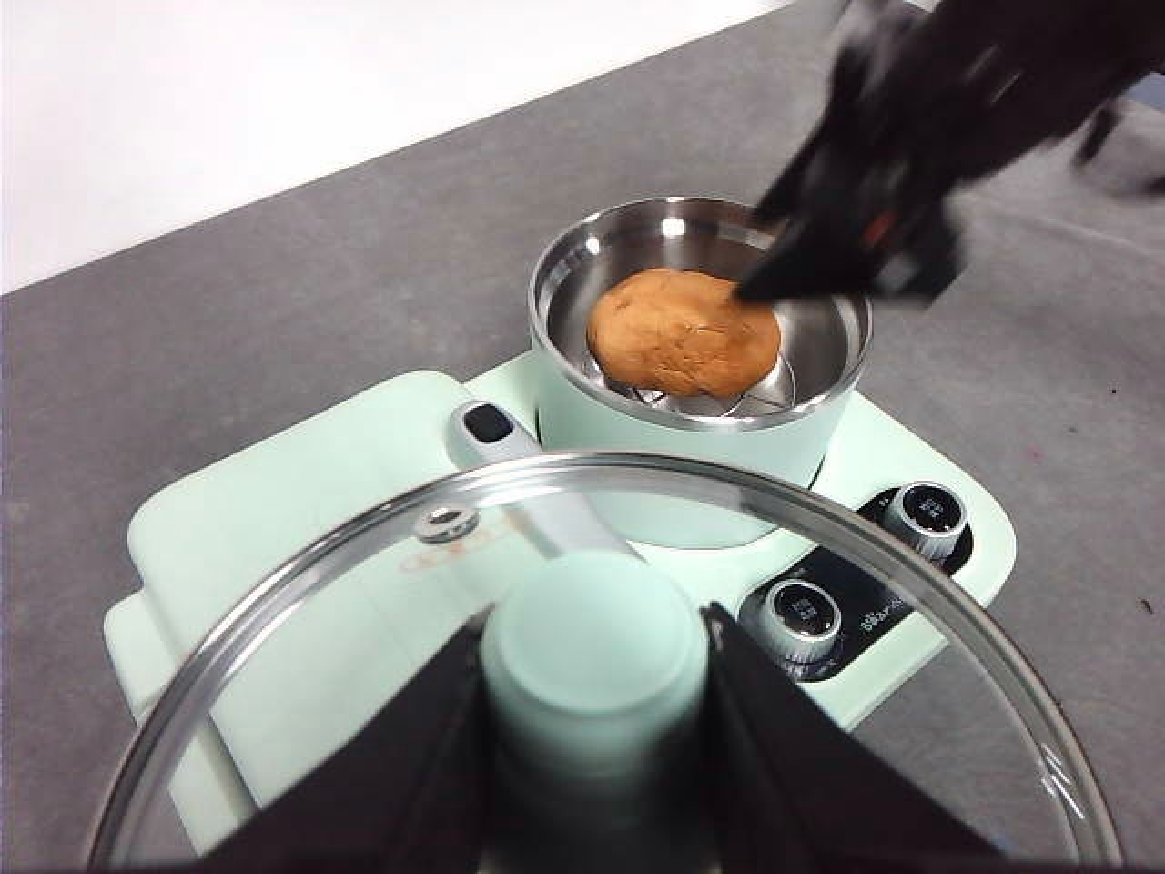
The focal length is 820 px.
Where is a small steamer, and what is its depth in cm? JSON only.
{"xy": [692, 477], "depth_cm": 18.8}
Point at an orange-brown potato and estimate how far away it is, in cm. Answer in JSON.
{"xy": [683, 335], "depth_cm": 37.9}
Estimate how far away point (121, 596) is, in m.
0.430
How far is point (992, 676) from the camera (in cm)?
15.1
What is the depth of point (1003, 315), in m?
0.591
